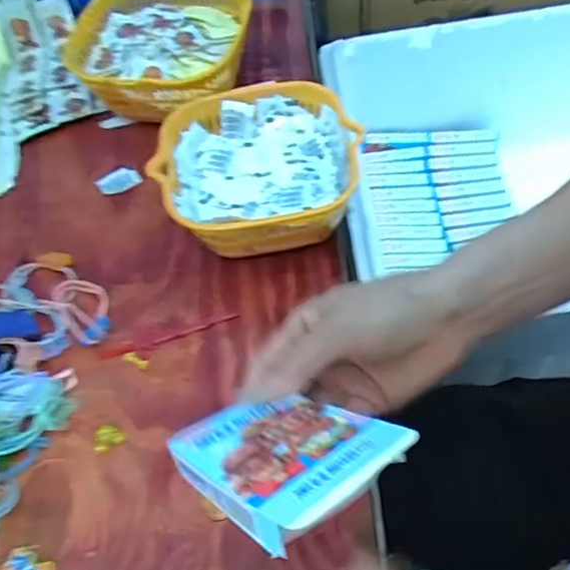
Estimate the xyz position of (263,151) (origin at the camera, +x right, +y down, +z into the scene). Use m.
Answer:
(-0.015, -0.100, 0.472)

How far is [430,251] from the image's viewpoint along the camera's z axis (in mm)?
715

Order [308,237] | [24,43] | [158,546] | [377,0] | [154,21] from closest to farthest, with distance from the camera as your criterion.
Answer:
[158,546] < [308,237] < [154,21] < [24,43] < [377,0]

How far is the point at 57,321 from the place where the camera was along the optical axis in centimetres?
44.2

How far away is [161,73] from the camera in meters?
0.533

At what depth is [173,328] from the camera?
0.428 m

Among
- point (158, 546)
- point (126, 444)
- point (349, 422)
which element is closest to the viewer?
point (349, 422)

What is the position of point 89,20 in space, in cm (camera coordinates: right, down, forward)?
(-17.5, -23.5, 58.4)

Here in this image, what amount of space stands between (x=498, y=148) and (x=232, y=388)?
587 millimetres

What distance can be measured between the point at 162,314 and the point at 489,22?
545mm

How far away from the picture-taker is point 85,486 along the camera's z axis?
362mm

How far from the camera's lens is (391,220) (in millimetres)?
746

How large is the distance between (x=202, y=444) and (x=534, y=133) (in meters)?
0.711

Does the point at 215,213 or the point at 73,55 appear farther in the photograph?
the point at 73,55

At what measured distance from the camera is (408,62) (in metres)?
0.736

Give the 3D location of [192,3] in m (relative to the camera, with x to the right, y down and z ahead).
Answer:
(-0.082, -0.253, 0.585)

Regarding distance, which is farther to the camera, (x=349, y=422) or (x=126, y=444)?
(x=126, y=444)

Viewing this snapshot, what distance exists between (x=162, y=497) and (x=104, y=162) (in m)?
0.316

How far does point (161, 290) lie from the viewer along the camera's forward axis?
0.448 meters

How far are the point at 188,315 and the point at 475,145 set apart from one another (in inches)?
21.18

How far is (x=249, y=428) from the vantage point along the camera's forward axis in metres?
0.279

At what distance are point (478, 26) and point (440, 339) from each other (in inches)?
21.59

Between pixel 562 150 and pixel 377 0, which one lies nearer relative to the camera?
pixel 377 0
